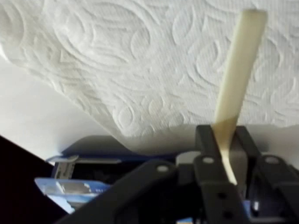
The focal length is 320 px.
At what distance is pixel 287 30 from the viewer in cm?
15.8

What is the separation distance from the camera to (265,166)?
122mm

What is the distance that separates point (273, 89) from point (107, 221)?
0.143 metres

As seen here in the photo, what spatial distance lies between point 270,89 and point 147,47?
0.267 feet

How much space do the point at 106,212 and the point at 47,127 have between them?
0.183m

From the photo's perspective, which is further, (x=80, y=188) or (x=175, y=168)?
(x=80, y=188)

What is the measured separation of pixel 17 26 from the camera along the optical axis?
6.85 inches

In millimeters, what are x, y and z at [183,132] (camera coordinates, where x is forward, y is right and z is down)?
(250, 27, 16)

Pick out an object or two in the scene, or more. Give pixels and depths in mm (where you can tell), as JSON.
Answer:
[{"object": "white spoon", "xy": [239, 70]}, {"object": "textured paper towel", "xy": [142, 51], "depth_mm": 180}]

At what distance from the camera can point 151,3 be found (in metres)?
0.153

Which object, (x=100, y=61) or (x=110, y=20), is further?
(x=100, y=61)

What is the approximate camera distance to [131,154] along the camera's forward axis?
0.288 metres

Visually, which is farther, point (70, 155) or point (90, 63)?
point (70, 155)

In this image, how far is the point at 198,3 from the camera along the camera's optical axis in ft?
0.491

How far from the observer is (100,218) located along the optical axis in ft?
0.307

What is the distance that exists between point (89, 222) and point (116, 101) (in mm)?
137

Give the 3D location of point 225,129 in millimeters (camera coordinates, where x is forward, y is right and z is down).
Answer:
(163, 39, 9)

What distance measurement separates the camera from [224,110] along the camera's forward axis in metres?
0.160
